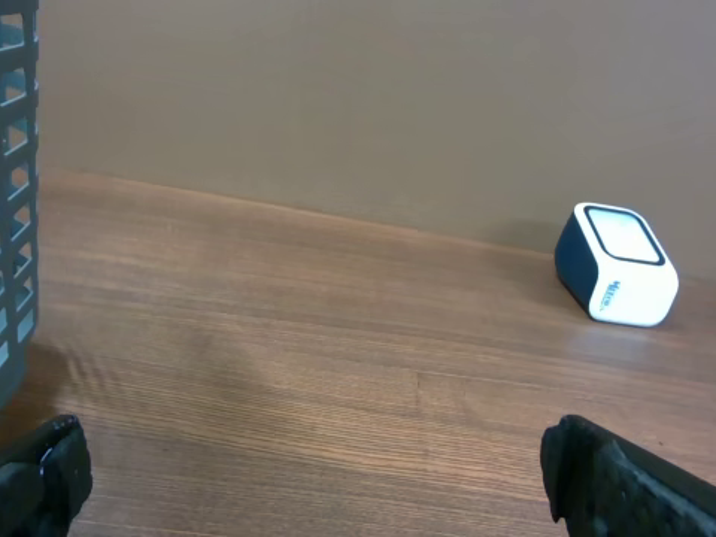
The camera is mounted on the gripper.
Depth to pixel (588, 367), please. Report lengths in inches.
17.6 inches.

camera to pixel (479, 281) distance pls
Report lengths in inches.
21.7 inches.

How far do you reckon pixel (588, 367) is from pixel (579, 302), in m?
0.117 metres.

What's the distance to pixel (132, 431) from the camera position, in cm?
29.0 centimetres.

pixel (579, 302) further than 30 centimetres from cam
Yes.

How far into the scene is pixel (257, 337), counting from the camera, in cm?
39.2 centimetres.

